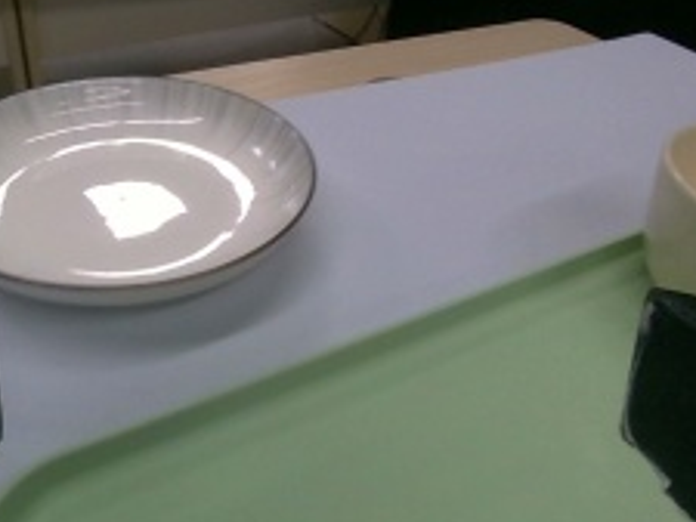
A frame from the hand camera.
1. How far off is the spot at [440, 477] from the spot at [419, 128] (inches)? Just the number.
9.9
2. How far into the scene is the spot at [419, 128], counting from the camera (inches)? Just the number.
16.9
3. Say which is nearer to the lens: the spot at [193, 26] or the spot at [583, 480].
spot at [583, 480]
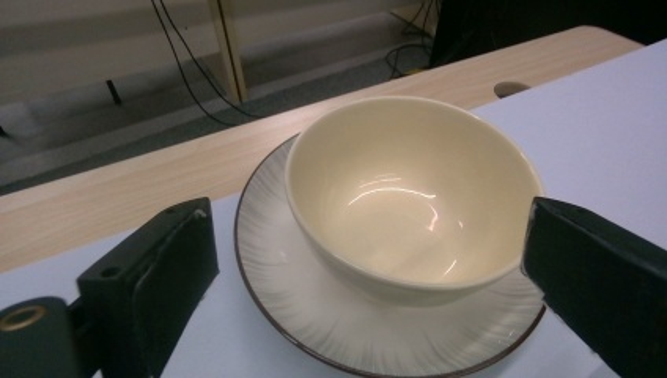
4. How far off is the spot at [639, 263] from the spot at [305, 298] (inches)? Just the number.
5.9
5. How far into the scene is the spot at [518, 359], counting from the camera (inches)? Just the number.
6.9
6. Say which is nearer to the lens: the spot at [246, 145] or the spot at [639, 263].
spot at [639, 263]
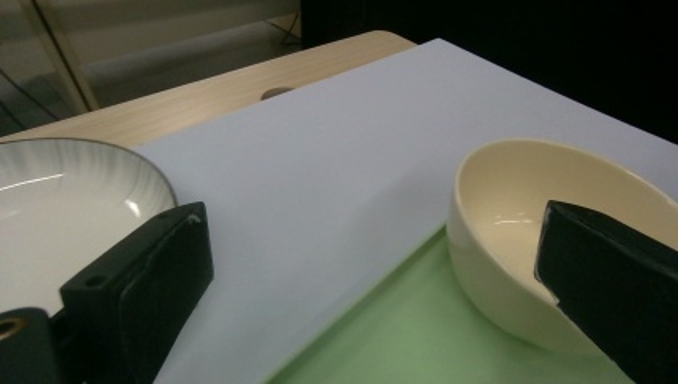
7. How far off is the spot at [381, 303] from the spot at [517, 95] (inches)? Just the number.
12.0
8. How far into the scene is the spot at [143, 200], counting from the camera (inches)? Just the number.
8.4
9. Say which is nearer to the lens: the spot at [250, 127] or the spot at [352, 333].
spot at [352, 333]
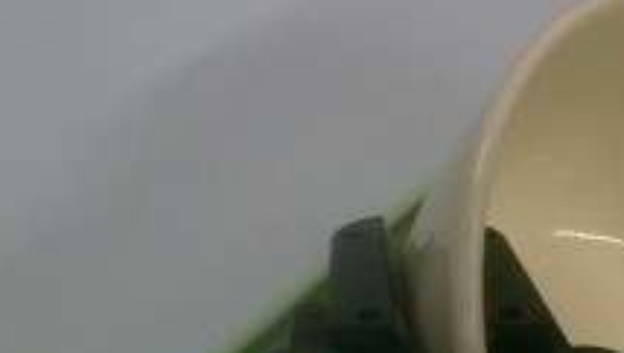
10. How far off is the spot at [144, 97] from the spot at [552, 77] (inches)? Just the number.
3.1
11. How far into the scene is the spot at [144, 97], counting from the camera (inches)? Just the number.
5.3
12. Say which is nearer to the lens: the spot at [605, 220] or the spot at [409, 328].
spot at [409, 328]
